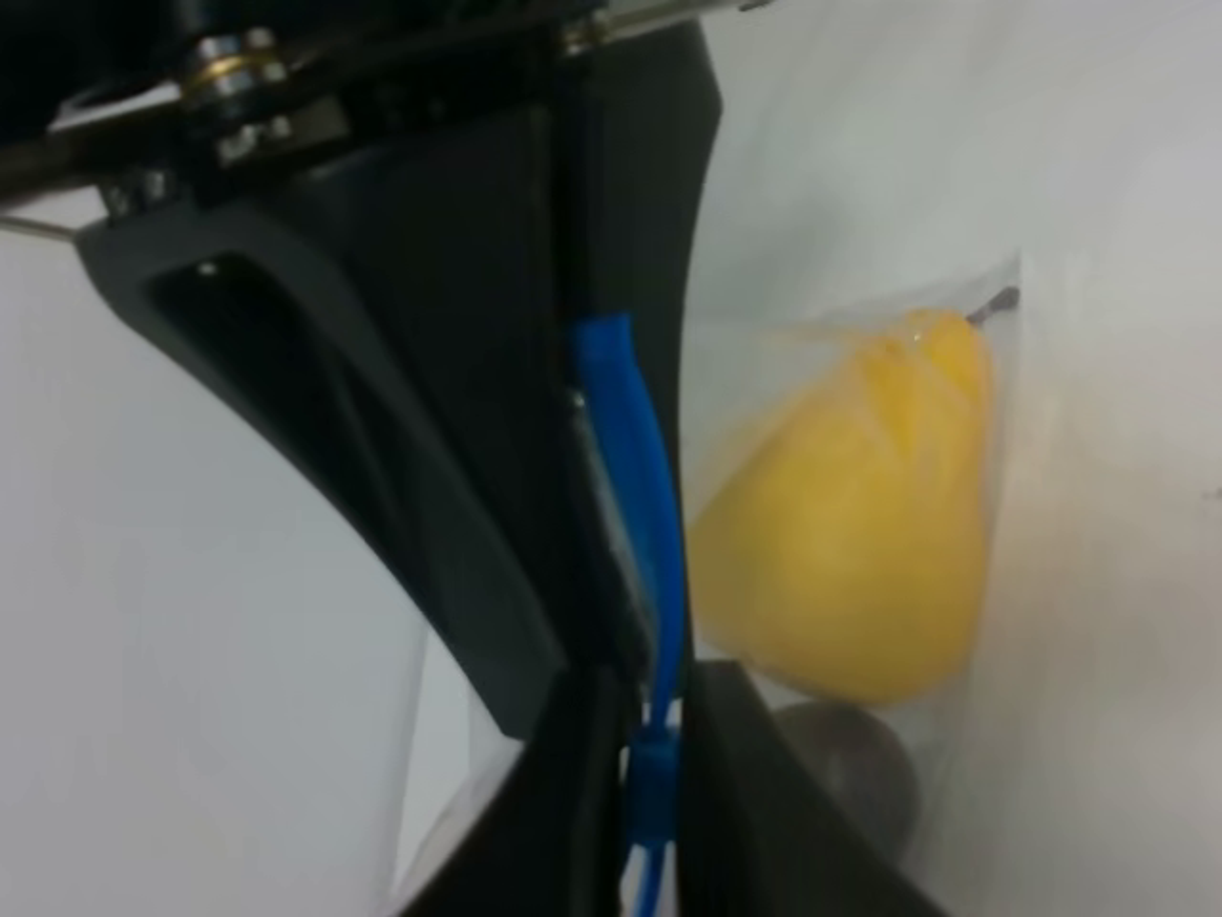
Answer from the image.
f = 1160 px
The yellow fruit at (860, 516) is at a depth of 0.228 m.
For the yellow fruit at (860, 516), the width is 0.058 m.
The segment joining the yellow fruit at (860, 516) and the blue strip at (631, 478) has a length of 0.120 m.
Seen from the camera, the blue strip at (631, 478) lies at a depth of 0.118 m.
